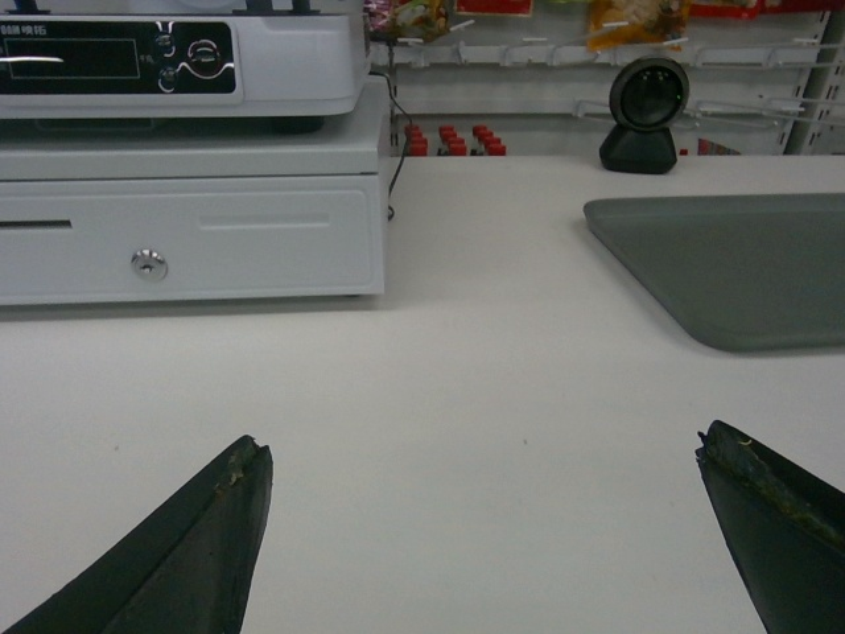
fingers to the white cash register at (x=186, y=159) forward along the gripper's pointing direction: 0.24m
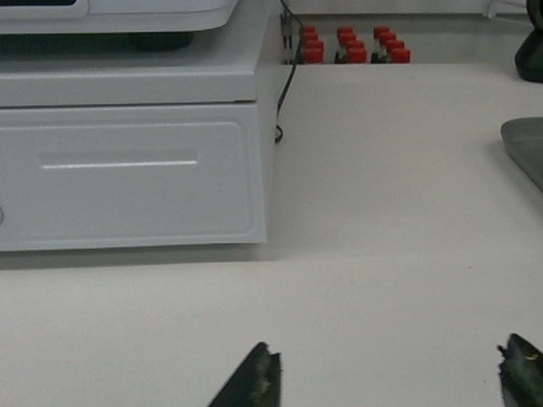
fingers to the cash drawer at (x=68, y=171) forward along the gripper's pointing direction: 0.19m
